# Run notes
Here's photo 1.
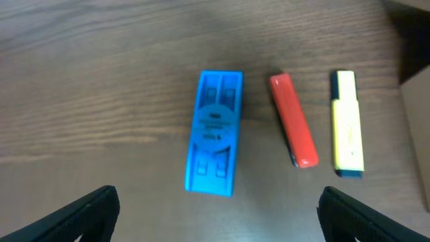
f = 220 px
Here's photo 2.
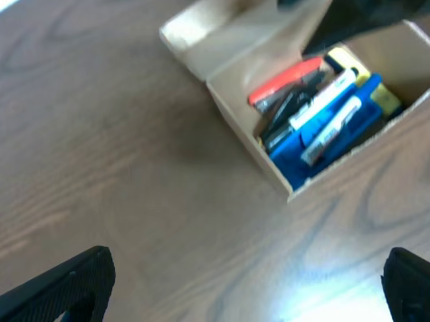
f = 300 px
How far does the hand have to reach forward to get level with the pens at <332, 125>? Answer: 9.4 in
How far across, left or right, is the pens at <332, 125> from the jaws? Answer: right by 3.8 in
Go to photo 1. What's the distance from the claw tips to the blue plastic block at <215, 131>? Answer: 5.7 in
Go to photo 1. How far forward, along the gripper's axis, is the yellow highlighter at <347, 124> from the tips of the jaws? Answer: 5.2 in
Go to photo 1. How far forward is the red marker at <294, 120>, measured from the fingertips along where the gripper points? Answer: 4.9 in
